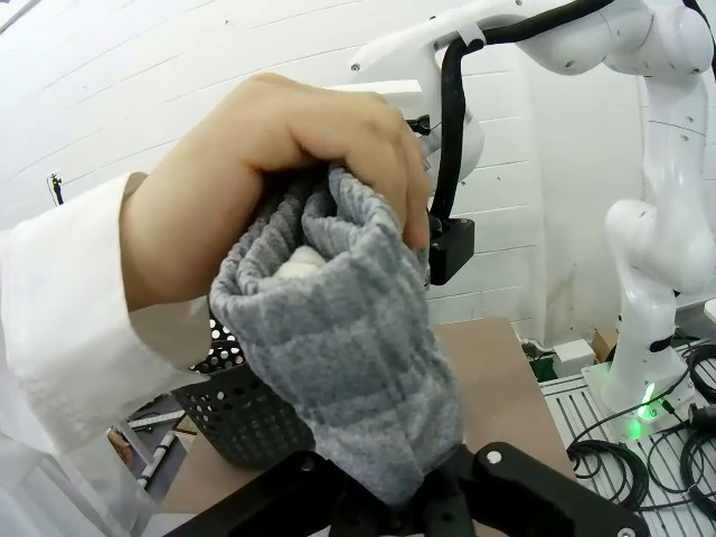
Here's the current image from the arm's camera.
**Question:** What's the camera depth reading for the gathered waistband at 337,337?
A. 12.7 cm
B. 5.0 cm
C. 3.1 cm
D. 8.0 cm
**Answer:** D.

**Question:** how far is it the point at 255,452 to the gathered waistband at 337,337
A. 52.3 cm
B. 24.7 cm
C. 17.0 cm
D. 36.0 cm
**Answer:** A.

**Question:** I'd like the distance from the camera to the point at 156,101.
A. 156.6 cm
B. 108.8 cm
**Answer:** A.

